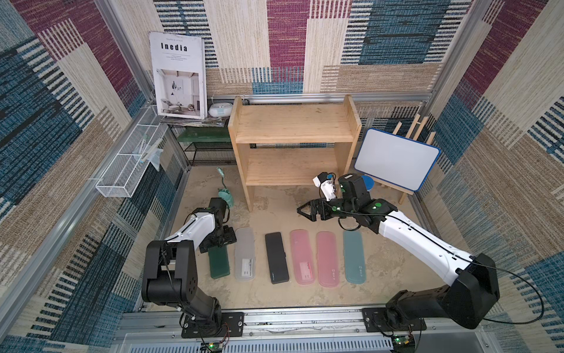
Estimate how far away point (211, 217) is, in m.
0.648
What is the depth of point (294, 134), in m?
0.715
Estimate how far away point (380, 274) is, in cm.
85.4
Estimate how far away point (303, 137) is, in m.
0.709
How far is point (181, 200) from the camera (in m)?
1.077
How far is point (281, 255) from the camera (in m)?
0.888
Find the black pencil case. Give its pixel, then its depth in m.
(278, 263), 0.864 m
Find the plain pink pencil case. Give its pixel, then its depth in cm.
(327, 252), 91.0 cm
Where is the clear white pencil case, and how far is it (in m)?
(245, 255), 0.894 m
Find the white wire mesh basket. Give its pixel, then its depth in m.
(121, 179), 0.715 m
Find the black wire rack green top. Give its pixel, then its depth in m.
(201, 145), 1.165 m
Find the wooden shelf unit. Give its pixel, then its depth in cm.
(273, 144), 119.1 cm
